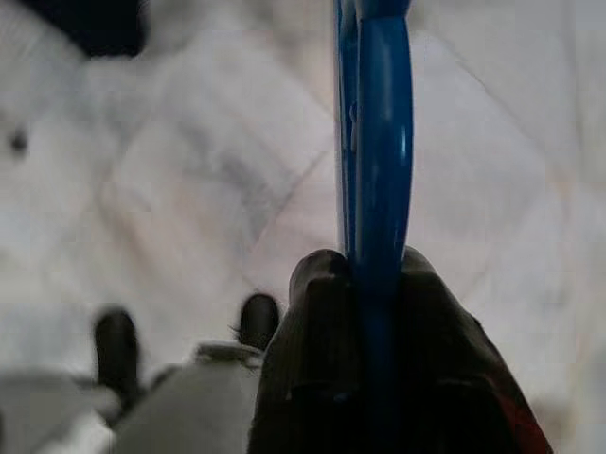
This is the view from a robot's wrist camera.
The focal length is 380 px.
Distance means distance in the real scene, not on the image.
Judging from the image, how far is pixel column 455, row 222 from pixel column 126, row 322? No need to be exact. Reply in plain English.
A straight line from pixel column 455, row 222 to pixel column 126, row 322 would be 52cm long.
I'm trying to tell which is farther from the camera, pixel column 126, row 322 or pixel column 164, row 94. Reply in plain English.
Of pixel column 126, row 322 and pixel column 164, row 94, the camera is farther from pixel column 164, row 94.
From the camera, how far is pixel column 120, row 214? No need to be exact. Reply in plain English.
Pixel column 120, row 214 is at a depth of 64cm.
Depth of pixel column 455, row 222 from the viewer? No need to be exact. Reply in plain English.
The camera sees pixel column 455, row 222 at a depth of 62cm.
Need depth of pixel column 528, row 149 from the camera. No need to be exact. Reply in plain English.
In this image, the depth of pixel column 528, row 149 is roughly 63cm.
